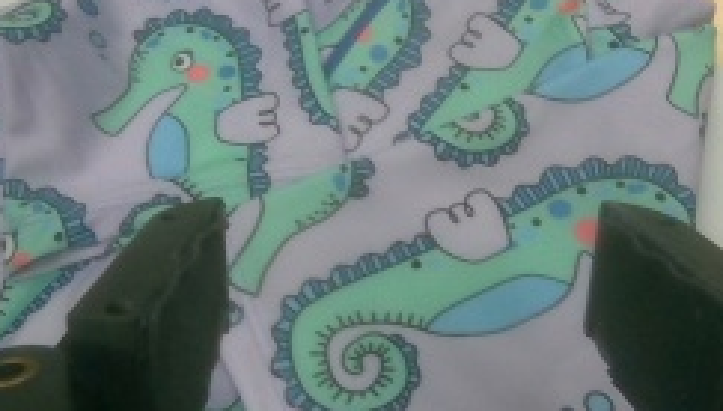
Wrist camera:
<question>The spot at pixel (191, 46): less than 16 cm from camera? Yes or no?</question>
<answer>no</answer>
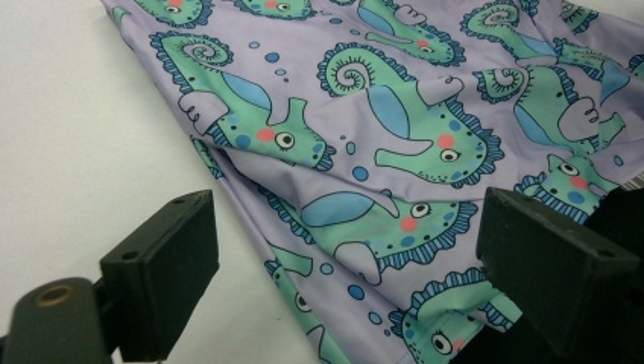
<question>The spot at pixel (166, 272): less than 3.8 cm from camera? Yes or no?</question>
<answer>no</answer>
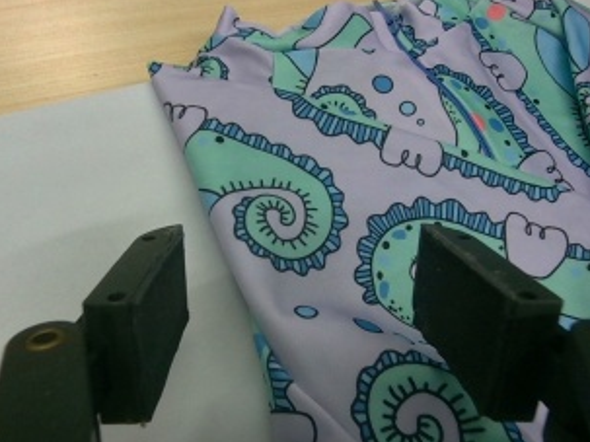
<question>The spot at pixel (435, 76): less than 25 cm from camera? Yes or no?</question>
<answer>yes</answer>
